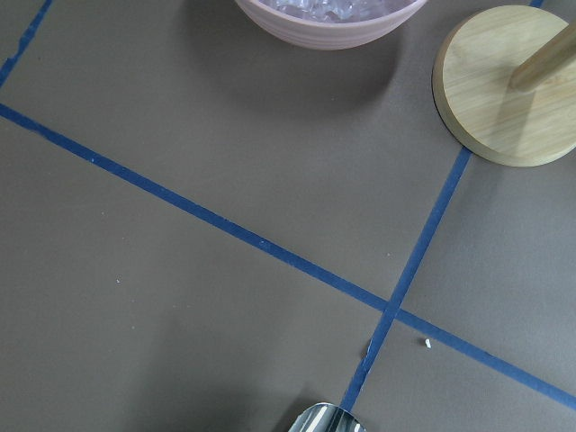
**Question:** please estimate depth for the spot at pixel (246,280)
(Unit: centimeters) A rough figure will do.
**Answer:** It's 35 cm away.

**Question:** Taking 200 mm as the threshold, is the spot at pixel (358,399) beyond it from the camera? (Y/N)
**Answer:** Y.

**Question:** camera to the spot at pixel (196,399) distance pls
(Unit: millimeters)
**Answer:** Roughly 335 mm from the viewpoint.

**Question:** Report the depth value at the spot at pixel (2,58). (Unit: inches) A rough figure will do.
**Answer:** Depth: 15 in.

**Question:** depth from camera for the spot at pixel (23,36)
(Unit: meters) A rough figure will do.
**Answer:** I'd estimate 0.38 m.

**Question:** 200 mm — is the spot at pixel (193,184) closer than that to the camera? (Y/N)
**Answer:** N.

